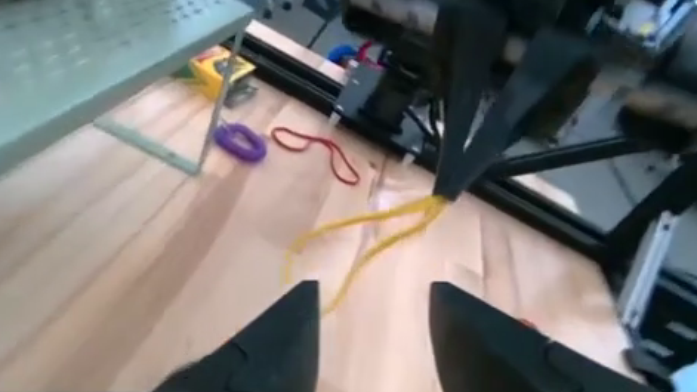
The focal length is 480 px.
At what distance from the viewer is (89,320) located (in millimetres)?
272

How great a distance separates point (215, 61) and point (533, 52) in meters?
0.414

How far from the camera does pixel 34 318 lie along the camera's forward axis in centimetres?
25.7

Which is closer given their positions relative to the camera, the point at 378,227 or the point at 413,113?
the point at 378,227

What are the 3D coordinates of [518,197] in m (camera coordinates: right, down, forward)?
(0.230, 0.003, 0.655)

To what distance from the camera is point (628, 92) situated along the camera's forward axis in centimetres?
21.9

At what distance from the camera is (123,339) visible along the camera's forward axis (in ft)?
0.891

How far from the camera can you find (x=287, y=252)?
395mm

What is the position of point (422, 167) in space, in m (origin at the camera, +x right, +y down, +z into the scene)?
(0.096, -0.036, 0.630)

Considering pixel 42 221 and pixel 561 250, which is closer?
pixel 42 221

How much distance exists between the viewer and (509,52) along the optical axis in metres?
0.206

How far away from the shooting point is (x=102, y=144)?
1.285ft

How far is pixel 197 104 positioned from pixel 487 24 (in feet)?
1.208

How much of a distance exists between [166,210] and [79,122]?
194 mm

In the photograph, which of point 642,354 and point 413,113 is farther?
point 413,113

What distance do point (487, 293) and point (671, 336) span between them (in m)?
0.381

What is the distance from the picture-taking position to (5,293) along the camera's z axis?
260mm

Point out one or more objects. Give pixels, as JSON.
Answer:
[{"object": "yellow rubber band", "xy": [367, 234]}]
